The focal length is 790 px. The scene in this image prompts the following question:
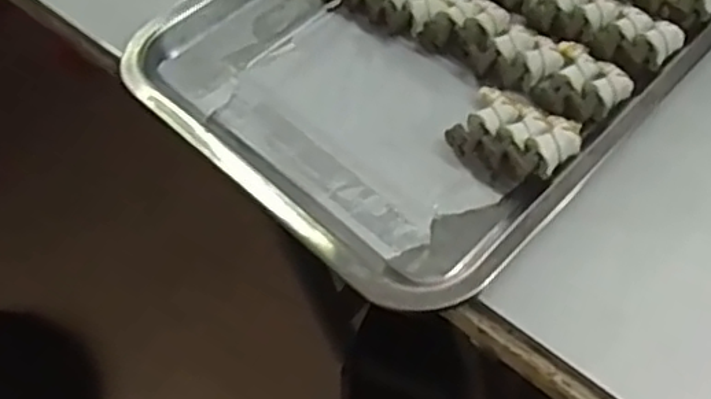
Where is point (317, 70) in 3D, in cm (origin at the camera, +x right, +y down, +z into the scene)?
(-2.1, -7.6, 46.9)

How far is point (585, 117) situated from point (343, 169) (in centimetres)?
13.0

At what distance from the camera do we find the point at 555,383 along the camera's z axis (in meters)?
0.353

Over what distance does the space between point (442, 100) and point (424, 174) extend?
0.180 feet

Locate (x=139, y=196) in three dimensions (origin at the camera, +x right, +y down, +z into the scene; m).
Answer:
(-0.427, -0.012, 1.742)

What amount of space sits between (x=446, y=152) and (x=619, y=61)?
11.0 centimetres

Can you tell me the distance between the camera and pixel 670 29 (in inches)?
16.55

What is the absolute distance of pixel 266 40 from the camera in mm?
497

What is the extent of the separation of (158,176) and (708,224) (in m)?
1.503

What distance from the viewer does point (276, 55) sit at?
0.484 m

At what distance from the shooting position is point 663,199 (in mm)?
387

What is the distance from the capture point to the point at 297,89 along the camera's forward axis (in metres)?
0.465

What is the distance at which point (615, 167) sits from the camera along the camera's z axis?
1.306 ft

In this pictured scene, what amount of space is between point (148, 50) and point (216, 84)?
0.139ft

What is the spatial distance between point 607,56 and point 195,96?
236 mm

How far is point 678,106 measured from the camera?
417mm

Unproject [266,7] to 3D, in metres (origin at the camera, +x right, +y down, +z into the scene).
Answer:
(-0.054, -0.122, 0.509)

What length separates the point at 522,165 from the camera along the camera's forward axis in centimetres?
38.1
